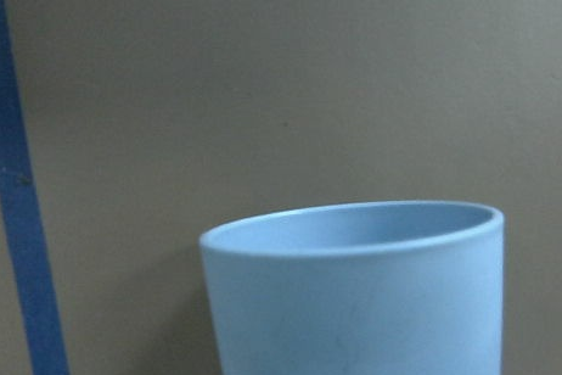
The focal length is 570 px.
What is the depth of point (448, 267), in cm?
13.4
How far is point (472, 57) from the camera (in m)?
0.204
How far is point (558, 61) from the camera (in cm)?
21.4
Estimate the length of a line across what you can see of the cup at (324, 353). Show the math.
True size ≈ 7.8 cm
Endpoints: (219, 353), (500, 353)
Size in the image = 500 - 219 = 281 px
